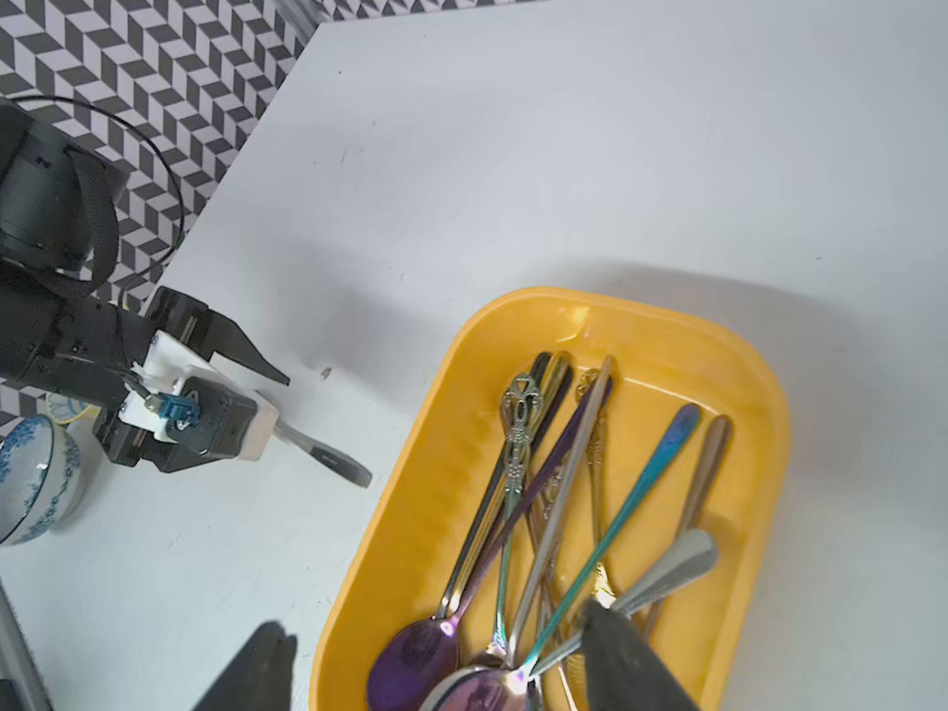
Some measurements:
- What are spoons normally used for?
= They are normally used for stirring, serving or eating food.
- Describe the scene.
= A yellow tray holding long-handled spoons and other utensils in various colours sits on a white surface. On the left, a black robotic gripper is near a small utensil, with blue-and-white patterned dishware at the edge. A black, white and grey geometric pattern is visible in the upper left.
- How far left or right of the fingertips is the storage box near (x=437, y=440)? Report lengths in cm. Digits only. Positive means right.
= 2.0
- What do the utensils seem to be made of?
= They seem to be made of metal.
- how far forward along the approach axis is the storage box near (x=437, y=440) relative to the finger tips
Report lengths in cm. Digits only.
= 18.3
